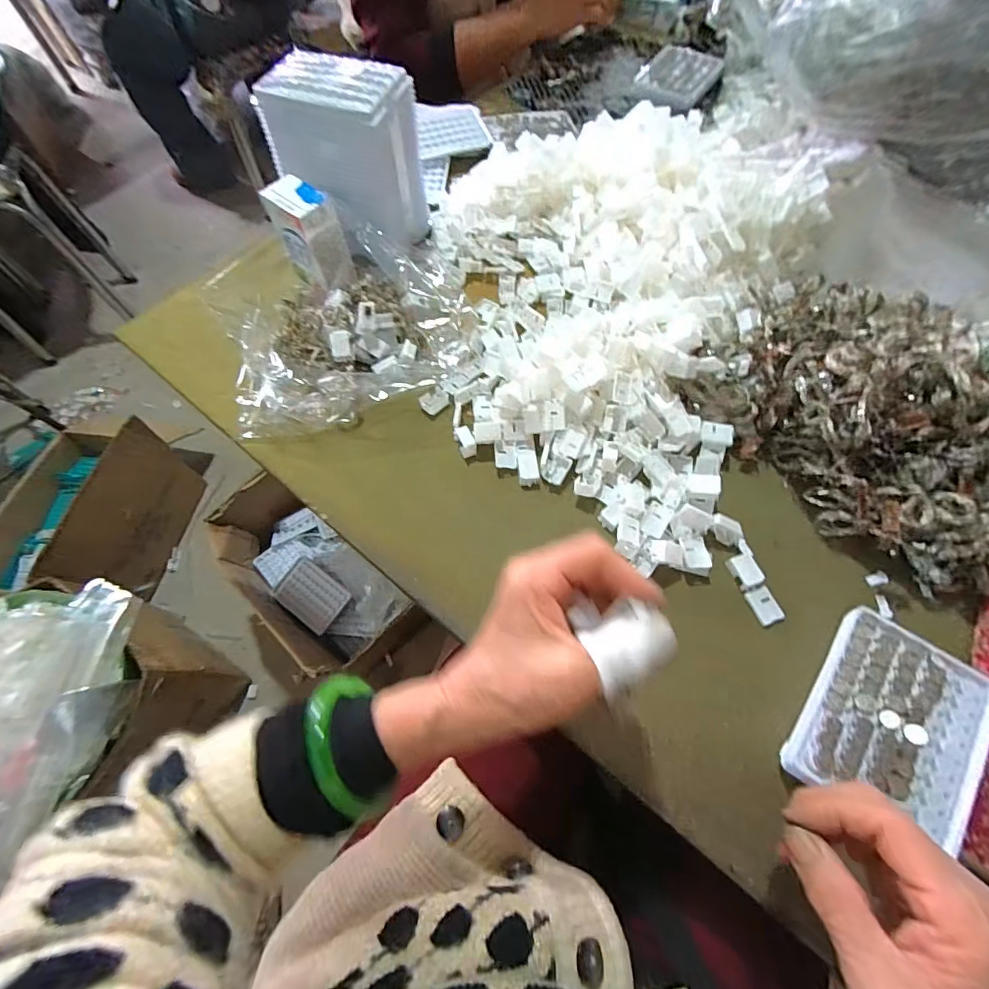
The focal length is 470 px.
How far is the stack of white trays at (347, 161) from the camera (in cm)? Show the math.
Endpoints: (351, 57), (352, 252)
Physical size ≈ 21.1 cm
Size in the image = sqrt((352 - 351)^2 + (252 - 57)^2) = 195 px
Depth = focal length * physical size / size in the image = 470 * 21.1 / 195 = 50.9 cm
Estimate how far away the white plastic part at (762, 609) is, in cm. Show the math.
Endpoints: (752, 588), (775, 625)
Physical size ≈ 3.4 cm
Size in the image = sqrt((775 - 752)^2 + (625 - 588)^2) = 44 px
Depth = focal length * physical size / size in the image = 470 * 3.4 / 44 = 36.3 cm
